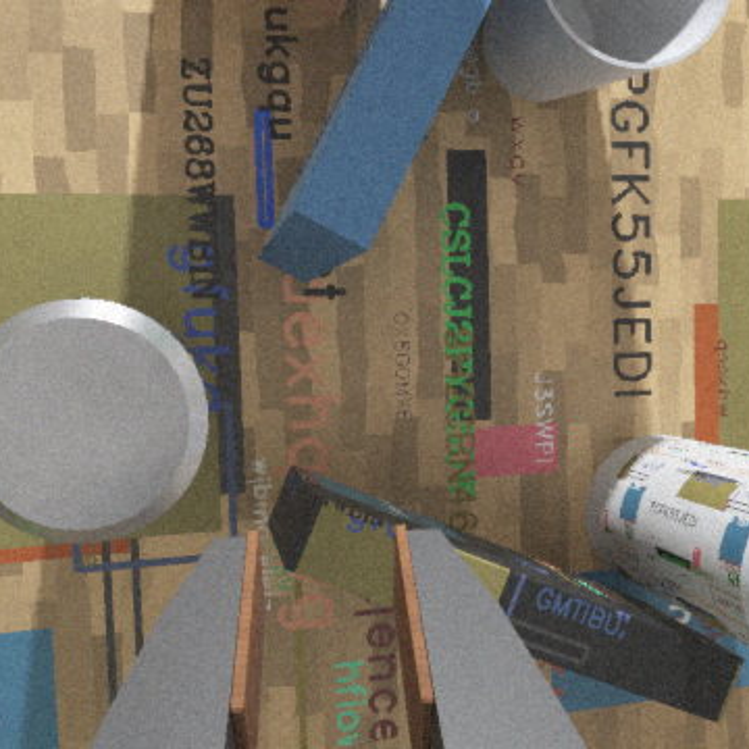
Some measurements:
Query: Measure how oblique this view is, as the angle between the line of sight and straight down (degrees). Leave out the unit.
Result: 14
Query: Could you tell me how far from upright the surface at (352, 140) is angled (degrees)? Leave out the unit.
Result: 90
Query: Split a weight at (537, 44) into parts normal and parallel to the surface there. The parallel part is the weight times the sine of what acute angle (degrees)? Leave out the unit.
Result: 80
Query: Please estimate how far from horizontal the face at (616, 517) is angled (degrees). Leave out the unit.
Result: 90
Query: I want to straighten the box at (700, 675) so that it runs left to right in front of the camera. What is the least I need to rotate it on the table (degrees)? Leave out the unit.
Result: 23
